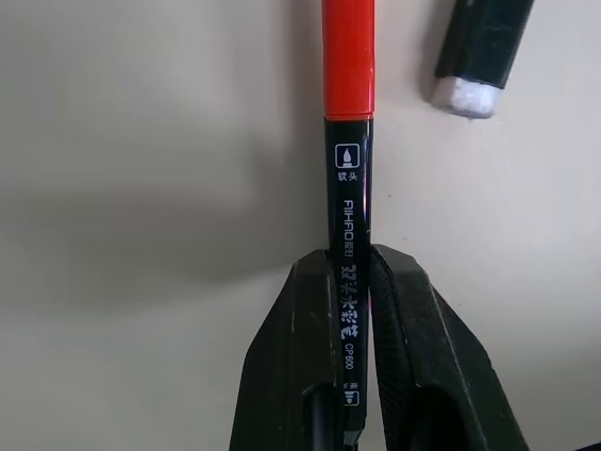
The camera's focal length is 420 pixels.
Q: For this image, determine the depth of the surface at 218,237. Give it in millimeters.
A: Approx. 103 millimeters.
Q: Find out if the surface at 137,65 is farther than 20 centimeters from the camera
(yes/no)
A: No.
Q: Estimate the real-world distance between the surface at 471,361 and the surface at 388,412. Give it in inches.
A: Approx. 0.8 inches.
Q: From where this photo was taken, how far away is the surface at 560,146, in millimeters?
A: Approx. 97 millimeters.
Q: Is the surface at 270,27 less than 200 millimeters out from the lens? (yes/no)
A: Yes.
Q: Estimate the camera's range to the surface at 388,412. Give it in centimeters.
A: Approx. 7.4 centimeters.
